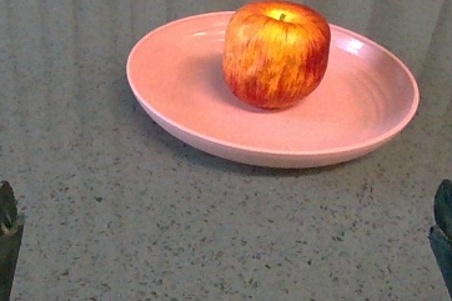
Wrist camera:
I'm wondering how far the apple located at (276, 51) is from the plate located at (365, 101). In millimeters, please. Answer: About 89 mm apart.
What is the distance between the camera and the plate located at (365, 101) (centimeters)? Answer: Maybe 34.2 cm.
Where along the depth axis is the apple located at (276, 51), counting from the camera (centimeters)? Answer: Approximately 29.8 cm.
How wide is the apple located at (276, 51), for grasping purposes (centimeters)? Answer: Roughly 6.5 cm.
